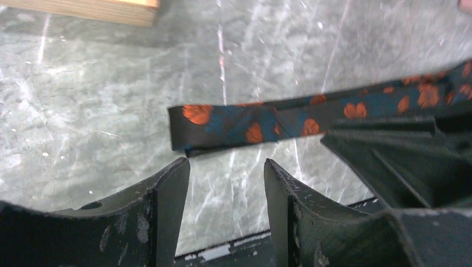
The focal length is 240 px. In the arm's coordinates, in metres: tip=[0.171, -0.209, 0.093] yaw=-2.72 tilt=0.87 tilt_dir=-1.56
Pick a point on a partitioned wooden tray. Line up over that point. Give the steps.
Partitioned wooden tray: at (133, 12)
Where the gripper would land: (198, 148)
Error right in the image ≈ -0.048 m
Error up in the image ≈ 0.097 m
Image right, in the arm's axes = (cos(yaw), sin(yaw)) = (cos(-2.72), sin(-2.72)) = (-0.912, -0.409)
Image up, in the arm's axes = (-sin(yaw), cos(yaw)) = (0.409, -0.912)
Move = error right × image right + error up × image up = -0.048 × (-0.912, -0.409) + 0.097 × (0.409, -0.912) = (0.083, -0.069) m
New position = tip + move = (0.171, -0.209) + (0.083, -0.069) = (0.254, -0.278) m
Length of the move = √(0.083² + (-0.069)²) = 0.108 m
Lined up before the move (within 0.02 m)? 0.108 ≥ 0.02, so no
